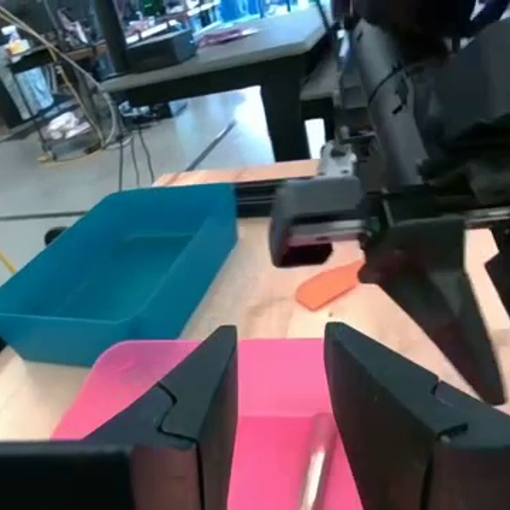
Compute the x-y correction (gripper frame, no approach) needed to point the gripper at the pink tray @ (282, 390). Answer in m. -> Right: 0.023 meters; down: 0.139 meters.
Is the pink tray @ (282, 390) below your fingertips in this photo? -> Yes.
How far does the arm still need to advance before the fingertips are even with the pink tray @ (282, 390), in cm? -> About 17.3 centimeters.
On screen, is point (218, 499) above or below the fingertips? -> Below.
